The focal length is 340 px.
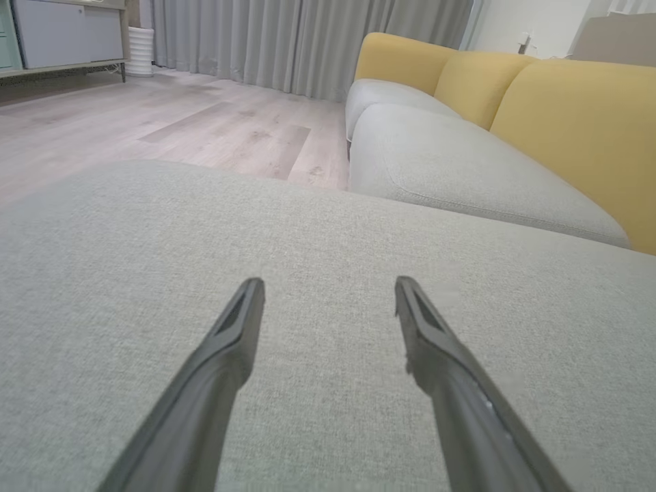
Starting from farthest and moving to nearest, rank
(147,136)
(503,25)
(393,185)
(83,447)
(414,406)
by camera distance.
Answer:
(503,25)
(147,136)
(393,185)
(414,406)
(83,447)

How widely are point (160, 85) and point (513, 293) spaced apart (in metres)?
3.178

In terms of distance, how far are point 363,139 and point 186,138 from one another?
102.3cm

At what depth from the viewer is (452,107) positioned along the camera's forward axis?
209.8cm

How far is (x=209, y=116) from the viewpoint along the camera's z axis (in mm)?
2144

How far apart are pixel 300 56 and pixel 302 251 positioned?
368.0 cm

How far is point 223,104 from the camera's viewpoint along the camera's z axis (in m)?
2.529

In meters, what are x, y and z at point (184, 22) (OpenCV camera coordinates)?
(-1.431, -2.232, 3.332)

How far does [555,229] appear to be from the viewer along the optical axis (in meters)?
0.657

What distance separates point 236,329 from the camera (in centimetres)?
8.1

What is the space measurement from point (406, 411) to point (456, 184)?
57.7cm

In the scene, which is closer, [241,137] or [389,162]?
[389,162]

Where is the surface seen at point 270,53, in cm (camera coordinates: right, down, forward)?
(-58.4, -195.0, 342.4)

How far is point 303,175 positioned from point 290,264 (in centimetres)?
129.6

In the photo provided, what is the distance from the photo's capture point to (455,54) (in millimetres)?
2460

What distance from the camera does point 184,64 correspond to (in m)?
3.525

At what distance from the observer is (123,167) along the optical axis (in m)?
0.426

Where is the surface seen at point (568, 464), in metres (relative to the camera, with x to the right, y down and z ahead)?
(0.139, 0.126, 0.180)

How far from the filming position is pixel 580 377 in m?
0.231

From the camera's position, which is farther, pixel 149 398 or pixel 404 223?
pixel 404 223

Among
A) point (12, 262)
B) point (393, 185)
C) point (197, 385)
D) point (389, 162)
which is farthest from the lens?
point (389, 162)

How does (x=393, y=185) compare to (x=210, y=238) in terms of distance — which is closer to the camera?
(x=210, y=238)

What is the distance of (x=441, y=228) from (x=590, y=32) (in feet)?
5.817
